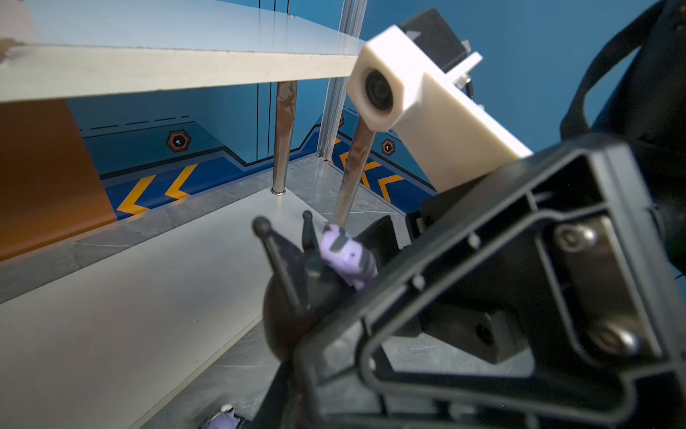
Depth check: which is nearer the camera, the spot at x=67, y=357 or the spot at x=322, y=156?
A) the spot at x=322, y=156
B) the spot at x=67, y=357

B

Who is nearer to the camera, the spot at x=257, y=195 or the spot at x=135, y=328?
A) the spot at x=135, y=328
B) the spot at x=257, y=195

A

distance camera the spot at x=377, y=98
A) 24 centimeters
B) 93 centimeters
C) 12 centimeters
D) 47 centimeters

C

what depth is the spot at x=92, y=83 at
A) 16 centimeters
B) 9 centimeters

B

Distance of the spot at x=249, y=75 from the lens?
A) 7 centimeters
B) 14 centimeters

B

